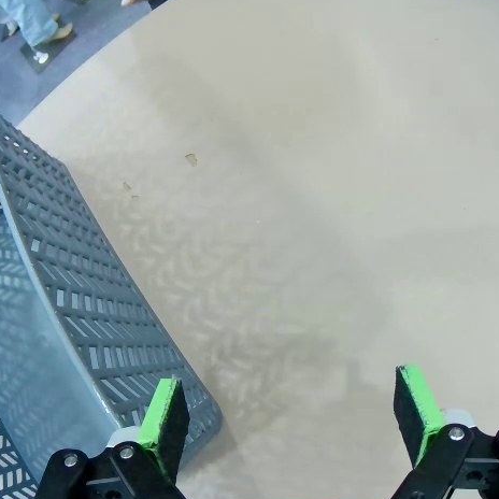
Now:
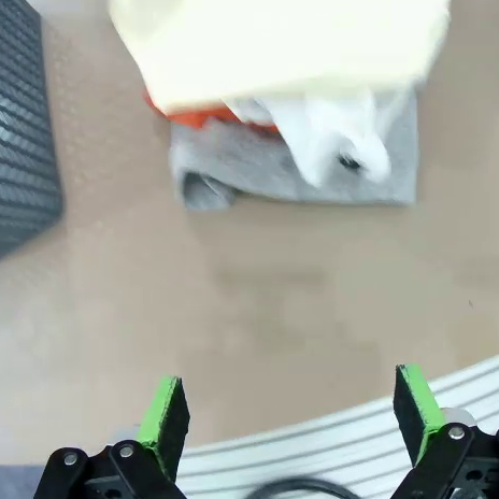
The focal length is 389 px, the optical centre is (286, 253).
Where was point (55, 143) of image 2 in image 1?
[162, 334]
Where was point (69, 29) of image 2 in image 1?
[110, 173]
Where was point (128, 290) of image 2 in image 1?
[349, 483]
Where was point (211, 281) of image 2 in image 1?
hidden
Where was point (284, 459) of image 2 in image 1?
out of view
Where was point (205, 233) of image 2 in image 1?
[428, 385]
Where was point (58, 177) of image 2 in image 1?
[192, 380]
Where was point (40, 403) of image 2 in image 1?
out of view
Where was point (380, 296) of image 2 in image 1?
out of view
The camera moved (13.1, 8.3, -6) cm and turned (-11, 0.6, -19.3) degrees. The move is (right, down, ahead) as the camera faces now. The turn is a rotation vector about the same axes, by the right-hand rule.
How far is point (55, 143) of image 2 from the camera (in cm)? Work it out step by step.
Match in image 1: (162, 334)
Lens distortion: too large to triangulate
Estimated depth ≈ 32.6 cm
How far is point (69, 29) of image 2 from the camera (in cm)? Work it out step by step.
Match in image 1: (110, 173)
Lens distortion: too large to triangulate
Estimated depth ≈ 33.3 cm
